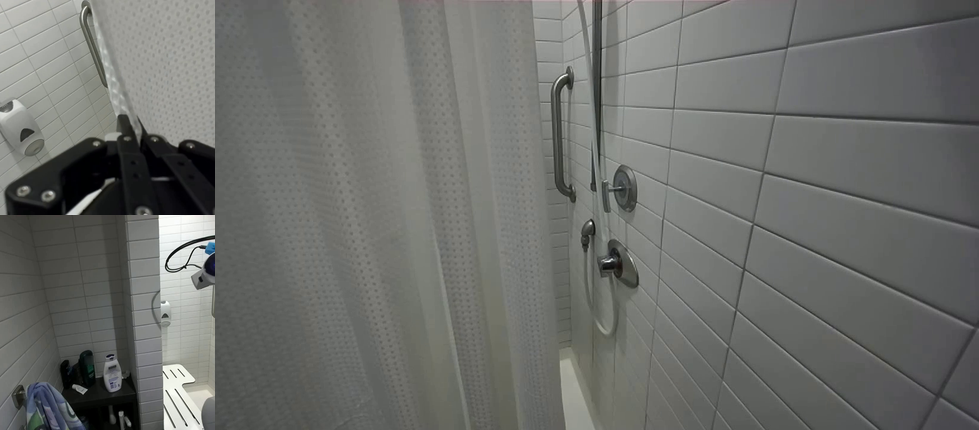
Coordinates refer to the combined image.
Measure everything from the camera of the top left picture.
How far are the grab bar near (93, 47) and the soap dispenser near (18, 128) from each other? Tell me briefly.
The distance is about 58.0 centimetres.
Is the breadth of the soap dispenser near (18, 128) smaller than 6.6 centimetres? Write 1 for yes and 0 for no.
0
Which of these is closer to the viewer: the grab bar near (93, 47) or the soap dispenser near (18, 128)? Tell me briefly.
Going with the soap dispenser.
